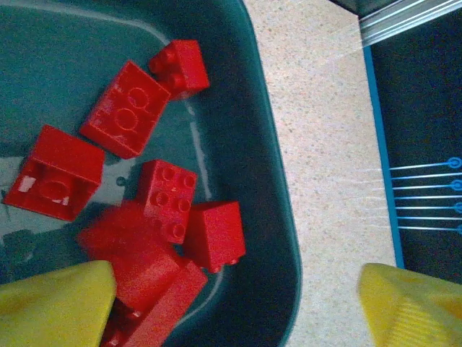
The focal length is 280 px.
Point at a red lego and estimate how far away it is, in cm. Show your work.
Position in the image: (58, 180)
Edges: (40, 212), (80, 139)
Size in the image = sqrt((80 - 40)^2 + (212 - 139)^2) = 83 px
Actual size ≈ 4.1 cm
Depth = focal length * actual size / size in the image = 280 * 4.1 / 83 = 13.8 cm
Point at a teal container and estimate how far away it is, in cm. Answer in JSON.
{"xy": [65, 48], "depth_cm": 15.9}
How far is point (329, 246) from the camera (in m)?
0.34
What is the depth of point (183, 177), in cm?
17.8
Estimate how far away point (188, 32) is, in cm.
19.4
